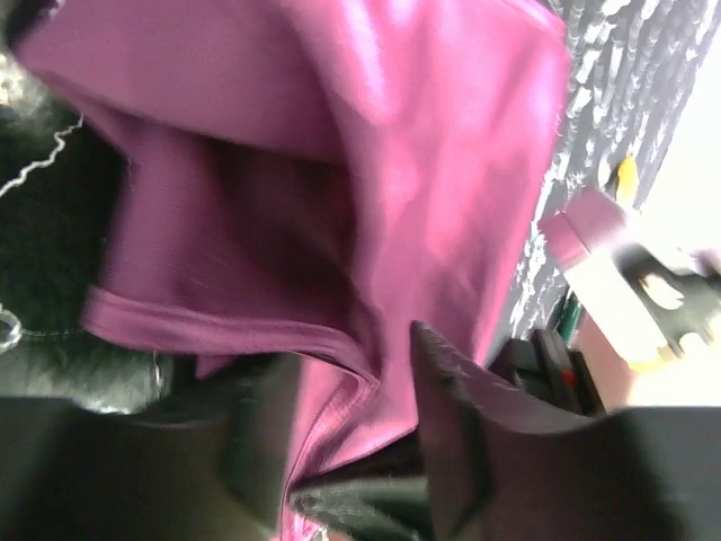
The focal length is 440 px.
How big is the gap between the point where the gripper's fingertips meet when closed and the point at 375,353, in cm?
1.7

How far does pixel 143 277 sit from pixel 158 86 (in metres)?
0.041

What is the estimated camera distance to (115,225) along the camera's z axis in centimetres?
10.0

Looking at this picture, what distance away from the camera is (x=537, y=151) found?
0.190 meters

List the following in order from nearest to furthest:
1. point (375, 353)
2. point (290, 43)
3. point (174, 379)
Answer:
point (290, 43) → point (174, 379) → point (375, 353)

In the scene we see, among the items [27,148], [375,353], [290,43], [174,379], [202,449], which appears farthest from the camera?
[375,353]

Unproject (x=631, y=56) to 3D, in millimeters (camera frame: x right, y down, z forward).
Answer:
(170, -137, 274)

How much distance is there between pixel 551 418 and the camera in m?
0.071

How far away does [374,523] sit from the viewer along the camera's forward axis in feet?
0.596

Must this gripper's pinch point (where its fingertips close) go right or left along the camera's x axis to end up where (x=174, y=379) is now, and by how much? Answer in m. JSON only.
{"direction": "left", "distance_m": 0.054}

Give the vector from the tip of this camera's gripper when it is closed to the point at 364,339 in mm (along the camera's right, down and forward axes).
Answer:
(3, 4, 6)

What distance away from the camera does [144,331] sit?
10.2 cm

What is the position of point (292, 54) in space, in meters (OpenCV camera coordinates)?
(-0.017, -0.053, 0.106)

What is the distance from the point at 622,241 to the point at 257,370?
97 mm

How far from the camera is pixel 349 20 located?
0.110 meters

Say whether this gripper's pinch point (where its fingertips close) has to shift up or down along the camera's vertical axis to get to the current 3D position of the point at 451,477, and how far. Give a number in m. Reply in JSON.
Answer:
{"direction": "down", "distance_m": 0.023}

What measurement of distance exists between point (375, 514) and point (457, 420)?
0.117 metres

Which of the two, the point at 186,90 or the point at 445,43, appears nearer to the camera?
the point at 186,90

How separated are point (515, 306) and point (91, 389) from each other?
0.267 meters

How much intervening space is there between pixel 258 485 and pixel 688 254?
11.6 cm

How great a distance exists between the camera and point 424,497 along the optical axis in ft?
0.545

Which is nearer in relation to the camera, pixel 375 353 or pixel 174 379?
pixel 174 379

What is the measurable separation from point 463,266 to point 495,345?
0.462 feet

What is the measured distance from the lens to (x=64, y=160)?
0.088 meters

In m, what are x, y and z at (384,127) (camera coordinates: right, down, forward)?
(0.007, -0.042, 0.127)

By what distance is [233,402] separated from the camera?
3.08 inches

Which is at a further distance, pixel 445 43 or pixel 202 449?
pixel 445 43
